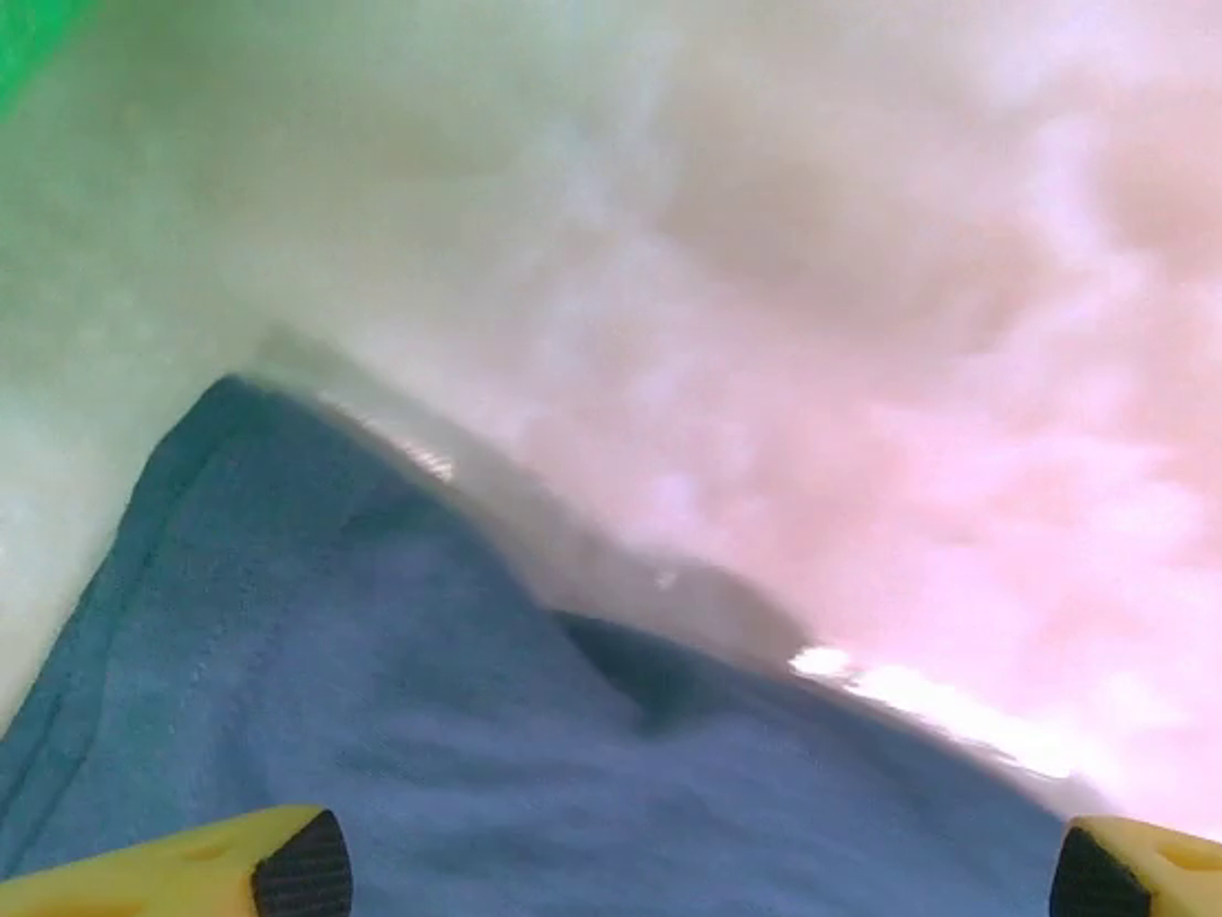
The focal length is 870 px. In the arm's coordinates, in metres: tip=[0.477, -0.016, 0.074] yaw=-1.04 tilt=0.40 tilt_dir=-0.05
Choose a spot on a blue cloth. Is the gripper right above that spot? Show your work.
Blue cloth: pixel (630, 849)
Spot straight below the gripper: (632, 713)
Offset right in the image ≈ -0.001 m
Offset up in the image ≈ -0.023 m
Image right, in the arm's axes = (cos(yaw), sin(yaw)) = (cos(-1.04), sin(-1.04)) = (0.506, -0.862)
Image up, in the arm's axes = (-sin(yaw), cos(yaw)) = (0.862, 0.506)
Move = offset right × image right + offset up × image up = -0.001 × (0.506, -0.862) + (-0.023) × (0.862, 0.506) = (-0.020, -0.011) m
New position = tip + move = (0.477, -0.016) + (-0.020, -0.011) = (0.457, -0.027) m
Distance to move = √((-0.020)² + (-0.011)²) = 0.023 m
Lined up (within 0.02 m)? 0.023 ≥ 0.02, so no
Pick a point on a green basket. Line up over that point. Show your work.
Green basket: pixel (36, 43)
Spot straight below the gripper: (632, 713)
Offset right in the image ≈ -0.081 m
Offset up in the image ≈ 0.097 m
Image right, in the arm's axes = (cos(yaw), sin(yaw)) = (cos(-1.04), sin(-1.04)) = (0.506, -0.862)
Image up, in the arm's axes = (-sin(yaw), cos(yaw)) = (0.862, 0.506)
Move = offset right × image right + offset up × image up = -0.081 × (0.506, -0.862) + 0.097 × (0.862, 0.506) = (0.043, 0.119) m
New position = tip + move = (0.477, -0.016) + (0.043, 0.119) = (0.520, 0.103) m
Distance to move = √(0.043² + 0.119²) = 0.127 m
Lined up already (within 0.02 m)? 0.127 ≥ 0.02, so no
